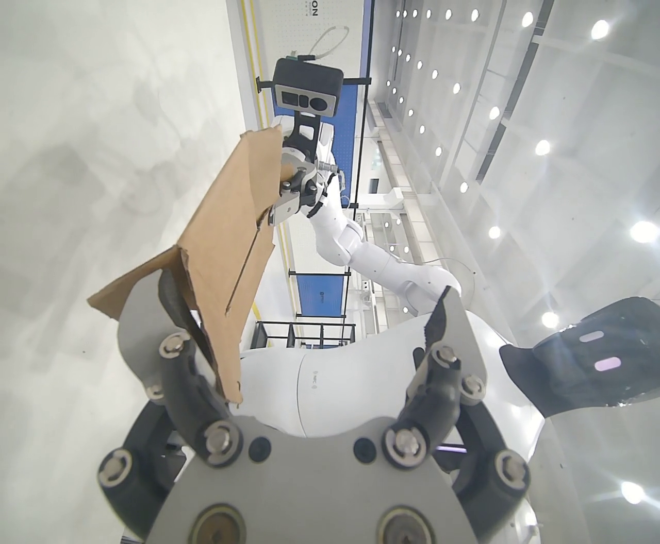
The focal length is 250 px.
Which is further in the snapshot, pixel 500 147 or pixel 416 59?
pixel 416 59

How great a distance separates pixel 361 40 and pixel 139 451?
3.186 metres

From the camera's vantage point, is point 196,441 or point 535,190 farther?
point 535,190

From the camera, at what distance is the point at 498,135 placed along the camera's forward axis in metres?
4.057

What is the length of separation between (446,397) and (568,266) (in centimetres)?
460.3

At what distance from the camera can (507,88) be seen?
143.05 inches

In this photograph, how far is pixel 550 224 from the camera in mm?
3335

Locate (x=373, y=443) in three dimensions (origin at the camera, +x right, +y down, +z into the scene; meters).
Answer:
(0.014, 0.041, 0.059)

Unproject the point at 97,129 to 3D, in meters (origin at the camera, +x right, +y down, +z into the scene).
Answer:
(-0.203, -0.137, 0.214)

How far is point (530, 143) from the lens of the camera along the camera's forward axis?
346.6 centimetres

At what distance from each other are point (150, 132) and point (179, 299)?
0.300 m

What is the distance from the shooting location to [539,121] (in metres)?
3.268

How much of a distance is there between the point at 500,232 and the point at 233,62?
4920 mm

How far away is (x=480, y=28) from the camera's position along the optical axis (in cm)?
379.9

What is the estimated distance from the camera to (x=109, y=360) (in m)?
0.241

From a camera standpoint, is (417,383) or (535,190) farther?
(535,190)

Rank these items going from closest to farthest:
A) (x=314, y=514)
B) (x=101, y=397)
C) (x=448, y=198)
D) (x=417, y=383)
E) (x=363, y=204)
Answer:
(x=314, y=514) < (x=417, y=383) < (x=101, y=397) < (x=448, y=198) < (x=363, y=204)

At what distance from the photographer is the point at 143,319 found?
85 millimetres

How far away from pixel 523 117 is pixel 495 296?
288.1cm

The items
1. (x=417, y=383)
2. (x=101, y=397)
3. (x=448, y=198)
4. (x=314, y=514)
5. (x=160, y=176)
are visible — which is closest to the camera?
(x=314, y=514)

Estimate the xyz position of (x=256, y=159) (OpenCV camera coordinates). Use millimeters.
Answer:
(-39, -77, 162)

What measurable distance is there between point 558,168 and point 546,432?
379.2 centimetres

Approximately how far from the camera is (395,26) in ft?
17.012
